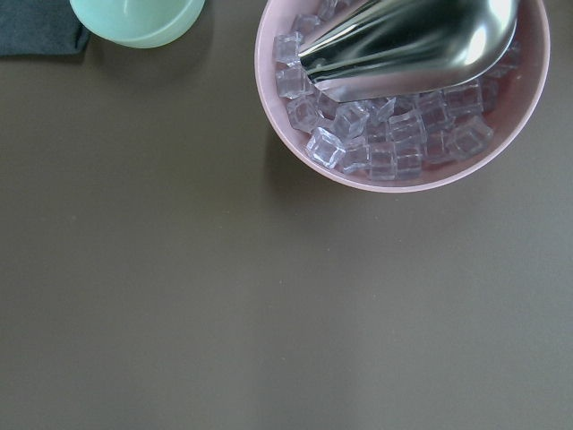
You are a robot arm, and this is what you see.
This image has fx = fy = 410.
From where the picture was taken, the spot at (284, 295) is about 386 millimetres away.
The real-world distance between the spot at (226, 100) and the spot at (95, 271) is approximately 218 millimetres.
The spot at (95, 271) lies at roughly 419 millimetres from the camera.
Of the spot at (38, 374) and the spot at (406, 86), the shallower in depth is the spot at (406, 86).
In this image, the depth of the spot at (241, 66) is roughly 407 millimetres.
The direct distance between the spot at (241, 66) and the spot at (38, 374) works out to 373 millimetres.
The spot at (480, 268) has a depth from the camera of 358 millimetres.
